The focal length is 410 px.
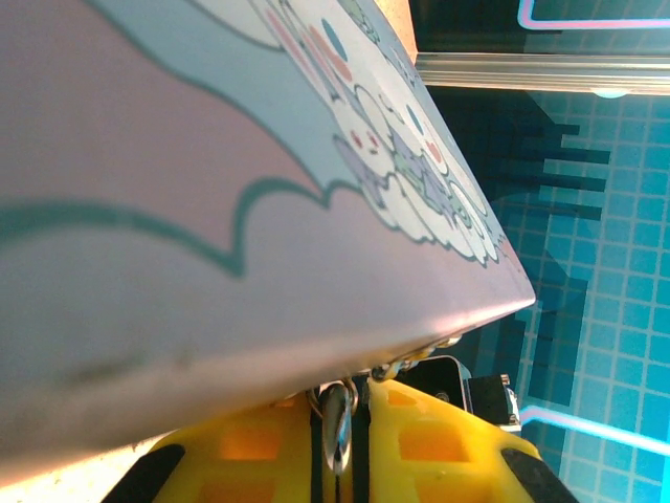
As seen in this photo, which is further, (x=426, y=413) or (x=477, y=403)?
(x=477, y=403)

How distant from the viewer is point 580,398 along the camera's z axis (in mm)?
546

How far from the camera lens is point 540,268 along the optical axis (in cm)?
59.5

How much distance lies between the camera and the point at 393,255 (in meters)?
0.087

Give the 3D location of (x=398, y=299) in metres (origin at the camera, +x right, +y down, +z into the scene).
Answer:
(0.012, 0.009, 0.080)

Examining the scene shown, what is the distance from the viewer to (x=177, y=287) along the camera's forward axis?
4.5 centimetres

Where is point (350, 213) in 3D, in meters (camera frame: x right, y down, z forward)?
(0.003, -0.007, 0.081)

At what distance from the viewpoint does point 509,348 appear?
0.587 m

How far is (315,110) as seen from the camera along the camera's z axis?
90 millimetres

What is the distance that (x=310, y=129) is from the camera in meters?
0.084

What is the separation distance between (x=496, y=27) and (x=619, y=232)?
0.343 metres

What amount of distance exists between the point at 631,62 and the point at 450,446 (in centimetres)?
72.5

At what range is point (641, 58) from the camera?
0.576m

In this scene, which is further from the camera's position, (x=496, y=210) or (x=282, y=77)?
(x=496, y=210)

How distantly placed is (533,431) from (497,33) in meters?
0.574

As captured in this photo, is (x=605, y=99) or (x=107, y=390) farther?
(x=605, y=99)

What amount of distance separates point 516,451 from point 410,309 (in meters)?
0.031

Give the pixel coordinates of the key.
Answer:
[336,428]
